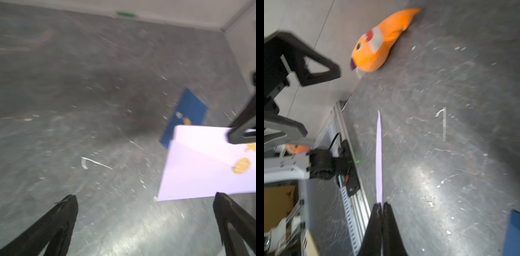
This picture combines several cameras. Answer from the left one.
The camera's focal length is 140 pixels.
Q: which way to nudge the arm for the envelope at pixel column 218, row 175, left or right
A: Right
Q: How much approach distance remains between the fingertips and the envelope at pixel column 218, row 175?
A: 7.9 cm
